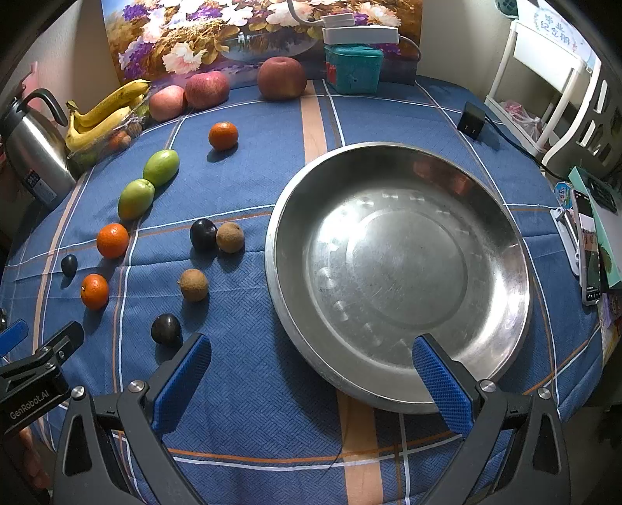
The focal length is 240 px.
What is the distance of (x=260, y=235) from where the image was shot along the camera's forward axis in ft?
0.657

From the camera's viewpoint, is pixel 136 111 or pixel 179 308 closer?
pixel 179 308

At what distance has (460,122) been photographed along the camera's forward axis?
25.9 centimetres

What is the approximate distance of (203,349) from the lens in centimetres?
10.0

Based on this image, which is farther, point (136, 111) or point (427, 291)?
point (136, 111)

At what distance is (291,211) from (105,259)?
219 millimetres

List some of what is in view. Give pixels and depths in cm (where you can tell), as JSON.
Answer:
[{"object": "teal box", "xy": [352, 68], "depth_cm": 26.0}, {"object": "large empty steel dish", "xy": [482, 217], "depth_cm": 19.0}, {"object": "phone", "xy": [589, 248]}]

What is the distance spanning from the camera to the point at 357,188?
0.214 m

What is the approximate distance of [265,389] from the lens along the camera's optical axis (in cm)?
15.0

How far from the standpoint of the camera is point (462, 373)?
0.233 feet

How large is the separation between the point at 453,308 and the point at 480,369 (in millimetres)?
58

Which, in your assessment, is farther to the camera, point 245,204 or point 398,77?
point 398,77

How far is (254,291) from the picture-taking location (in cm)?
18.0

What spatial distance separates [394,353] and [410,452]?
0.269ft

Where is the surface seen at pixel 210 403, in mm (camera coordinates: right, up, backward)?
(-73, -101, -144)

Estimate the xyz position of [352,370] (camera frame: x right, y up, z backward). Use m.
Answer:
(0.027, -0.066, -0.140)

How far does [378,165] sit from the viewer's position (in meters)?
0.211

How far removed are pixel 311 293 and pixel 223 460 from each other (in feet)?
0.488
